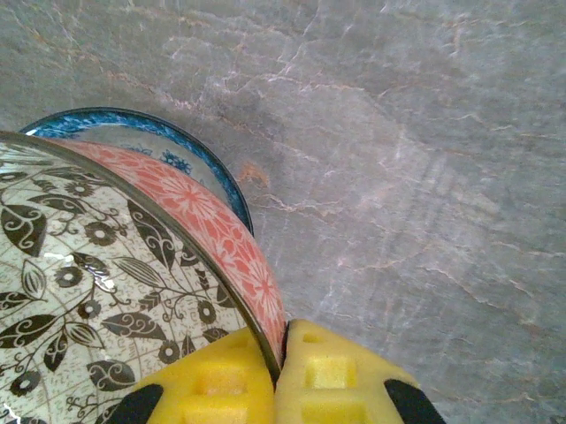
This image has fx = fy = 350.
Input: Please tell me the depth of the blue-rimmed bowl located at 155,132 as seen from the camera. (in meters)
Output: Around 0.147 meters.
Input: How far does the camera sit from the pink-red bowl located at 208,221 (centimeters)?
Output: Around 8.0 centimeters.
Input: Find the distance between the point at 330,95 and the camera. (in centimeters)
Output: Around 19.6 centimeters.
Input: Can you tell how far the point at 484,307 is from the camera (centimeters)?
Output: Around 24.4 centimeters.
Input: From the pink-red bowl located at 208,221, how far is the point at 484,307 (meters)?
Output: Around 0.239 meters.
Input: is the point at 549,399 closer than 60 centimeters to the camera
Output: Yep.
